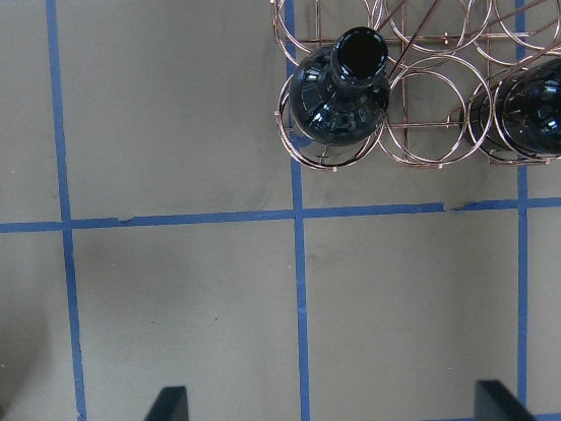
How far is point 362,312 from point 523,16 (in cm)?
35.0

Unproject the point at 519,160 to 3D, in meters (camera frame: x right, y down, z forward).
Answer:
(0.243, -0.051, 0.469)

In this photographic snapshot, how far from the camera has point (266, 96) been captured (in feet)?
1.602

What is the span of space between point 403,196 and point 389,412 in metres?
0.237

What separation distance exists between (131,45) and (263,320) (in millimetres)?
318

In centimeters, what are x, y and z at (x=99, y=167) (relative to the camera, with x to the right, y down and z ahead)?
(-18.9, -4.5, 49.7)

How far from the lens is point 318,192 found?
49.4cm

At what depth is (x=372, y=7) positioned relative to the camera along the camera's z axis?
48.1 centimetres

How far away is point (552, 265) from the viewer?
49.3 centimetres

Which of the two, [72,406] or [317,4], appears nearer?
[317,4]

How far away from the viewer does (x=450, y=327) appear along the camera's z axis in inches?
19.72

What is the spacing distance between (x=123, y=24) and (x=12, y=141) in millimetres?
167

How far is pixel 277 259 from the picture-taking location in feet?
1.640

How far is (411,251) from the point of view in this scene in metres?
0.496

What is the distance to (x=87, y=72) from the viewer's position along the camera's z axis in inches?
19.29

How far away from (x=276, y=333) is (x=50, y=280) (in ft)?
0.814

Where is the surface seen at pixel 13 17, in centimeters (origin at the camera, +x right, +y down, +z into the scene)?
(-27.1, -19.6, 48.7)

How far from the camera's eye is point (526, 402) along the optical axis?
50.5cm

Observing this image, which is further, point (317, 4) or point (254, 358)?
point (254, 358)

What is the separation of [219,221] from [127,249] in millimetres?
102
